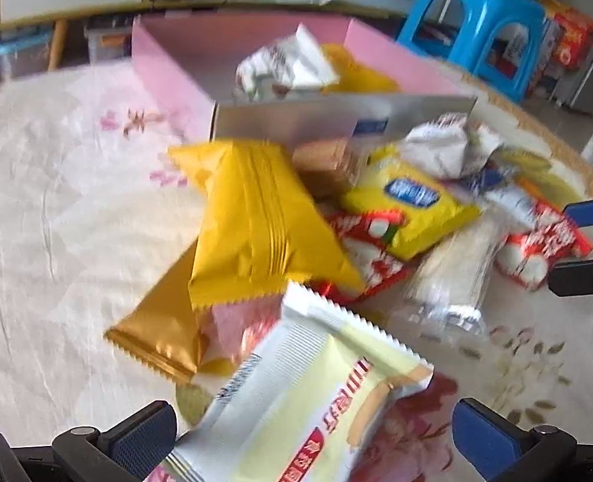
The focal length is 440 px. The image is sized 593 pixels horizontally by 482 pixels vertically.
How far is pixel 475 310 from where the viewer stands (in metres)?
0.208

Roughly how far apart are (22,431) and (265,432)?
103mm

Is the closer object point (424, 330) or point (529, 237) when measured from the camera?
point (424, 330)

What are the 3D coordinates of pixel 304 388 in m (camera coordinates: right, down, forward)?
(0.002, 0.047, 0.135)

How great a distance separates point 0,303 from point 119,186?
0.103 metres

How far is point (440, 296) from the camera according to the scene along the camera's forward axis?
21.6 centimetres

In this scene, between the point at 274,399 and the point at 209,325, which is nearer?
the point at 274,399

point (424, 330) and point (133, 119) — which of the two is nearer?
point (424, 330)

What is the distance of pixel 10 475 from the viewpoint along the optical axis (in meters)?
0.062

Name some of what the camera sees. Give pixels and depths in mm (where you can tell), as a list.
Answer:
- big yellow packet [256,219]: 181 mm
- pink box [175,61]
- blue stool [482,25]: 1047 mm
- pale cream-and-silver wafer packet [309,420]: 128 mm

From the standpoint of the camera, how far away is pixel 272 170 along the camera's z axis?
200 mm

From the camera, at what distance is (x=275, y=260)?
0.584 feet

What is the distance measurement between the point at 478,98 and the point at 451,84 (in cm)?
15.8

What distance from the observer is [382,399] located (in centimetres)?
13.2

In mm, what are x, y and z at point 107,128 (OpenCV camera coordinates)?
(-138, -86, 297)

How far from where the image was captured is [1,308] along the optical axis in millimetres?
177

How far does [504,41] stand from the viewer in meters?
1.647

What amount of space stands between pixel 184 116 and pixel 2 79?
1.039m
